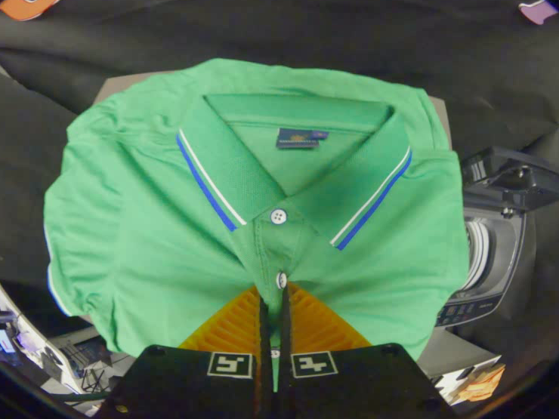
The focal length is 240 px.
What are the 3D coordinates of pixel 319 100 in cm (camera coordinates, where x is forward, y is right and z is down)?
(15.7, 2.9, -9.0)

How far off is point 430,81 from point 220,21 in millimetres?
579

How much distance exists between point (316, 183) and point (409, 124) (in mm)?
98

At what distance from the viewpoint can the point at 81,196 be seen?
152mm

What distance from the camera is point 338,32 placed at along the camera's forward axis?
0.371m

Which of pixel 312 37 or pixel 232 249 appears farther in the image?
pixel 312 37

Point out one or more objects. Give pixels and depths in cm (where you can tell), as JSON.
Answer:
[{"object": "small dark label", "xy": [301, 137], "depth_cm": 15.3}, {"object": "washing machine", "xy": [494, 248]}, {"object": "green polo shirt", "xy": [150, 233], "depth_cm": 15.3}, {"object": "control panel", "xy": [464, 310], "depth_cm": 38.4}]

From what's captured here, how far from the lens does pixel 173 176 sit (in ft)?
0.517

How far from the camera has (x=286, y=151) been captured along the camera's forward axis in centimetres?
15.4

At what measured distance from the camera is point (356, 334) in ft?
0.289

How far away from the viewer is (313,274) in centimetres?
14.7

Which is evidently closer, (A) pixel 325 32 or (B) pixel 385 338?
(B) pixel 385 338

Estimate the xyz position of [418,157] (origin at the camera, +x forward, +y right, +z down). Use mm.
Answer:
(157, 105, -43)

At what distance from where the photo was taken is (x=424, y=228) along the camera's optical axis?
0.149 meters

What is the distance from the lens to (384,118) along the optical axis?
15.5cm

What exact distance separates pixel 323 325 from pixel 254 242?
69 mm

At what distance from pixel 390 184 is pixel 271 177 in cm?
7.9

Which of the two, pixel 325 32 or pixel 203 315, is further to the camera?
pixel 325 32
